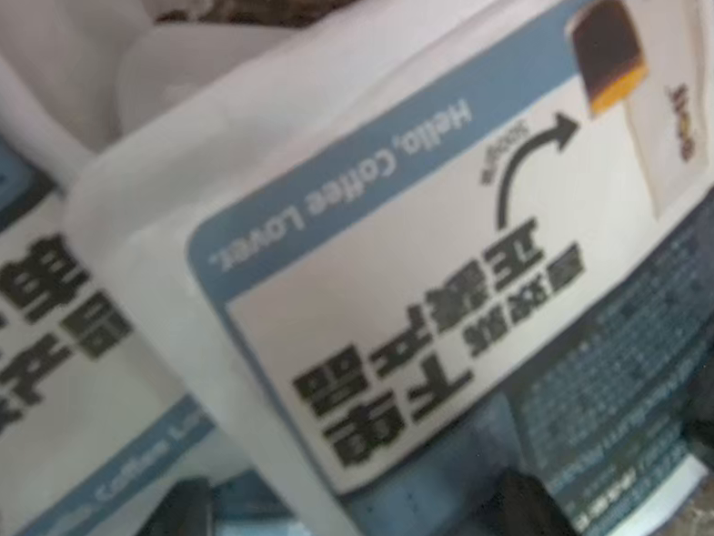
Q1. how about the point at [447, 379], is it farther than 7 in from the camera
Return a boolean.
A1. false

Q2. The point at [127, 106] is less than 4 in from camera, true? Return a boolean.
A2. true

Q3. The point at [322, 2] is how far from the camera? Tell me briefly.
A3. Somewhere near 3.4 in.

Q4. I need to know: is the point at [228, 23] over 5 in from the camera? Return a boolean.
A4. false

